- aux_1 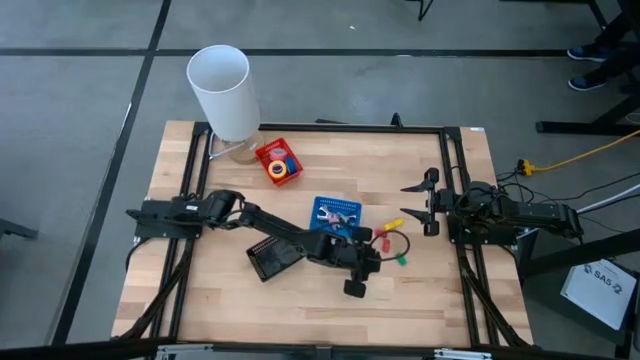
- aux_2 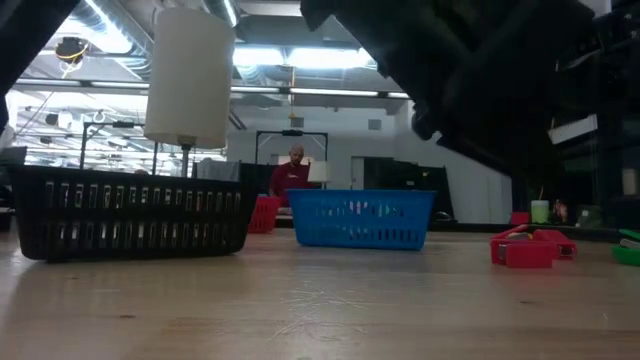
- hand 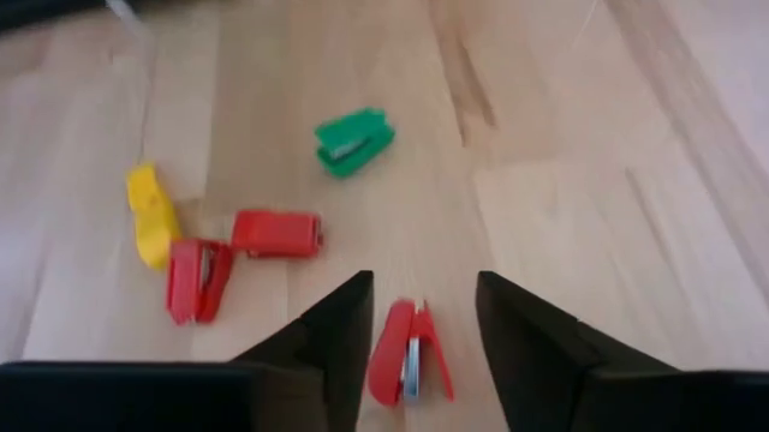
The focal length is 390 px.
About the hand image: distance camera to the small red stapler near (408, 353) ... 14.7 centimetres
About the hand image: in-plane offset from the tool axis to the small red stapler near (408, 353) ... 0.2 centimetres left, 4.2 centimetres down
